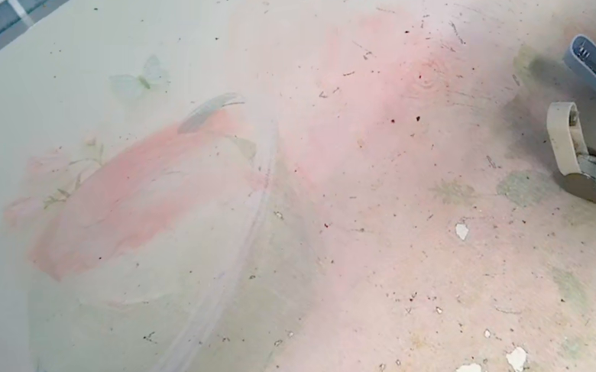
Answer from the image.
Say which is more distant from the camera: the spot at pixel column 587, row 302 or the spot at pixel column 122, row 200. Answer: The spot at pixel column 122, row 200.
From the camera, how far is the spot at pixel column 241, row 115 (millimeters)? Answer: 443 mm.
What's the distance from my viewpoint to the spot at pixel column 157, row 63 (millimeters)? Answer: 482 mm.
How far away does the spot at pixel column 11, row 147 sit from the point where this was shot (millimeters)? Answer: 460 mm.
the depth at the spot at pixel column 283, row 72 (millimeters)? Answer: 459 mm.
Check whether the distance from the camera to the spot at pixel column 53, row 228 is below 600 mm. (yes/no) Answer: Yes.
